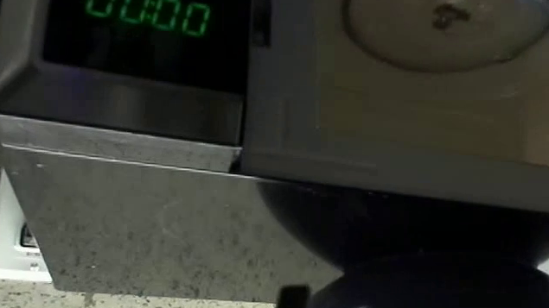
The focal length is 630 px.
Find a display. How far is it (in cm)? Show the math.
Location: (149, 13)
Edge pixels: (49, 1), (249, 15)
Size in pixels = √((249 - 49)² + (15 - 1)²) = 200 px
Physical size ≈ 7.3 cm
Distance = focal length × physical size / size in pixels = 630 × 7.3 / 200 = 23.0 cm
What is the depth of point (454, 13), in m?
0.529
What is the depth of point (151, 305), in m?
0.551
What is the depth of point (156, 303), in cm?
55.3
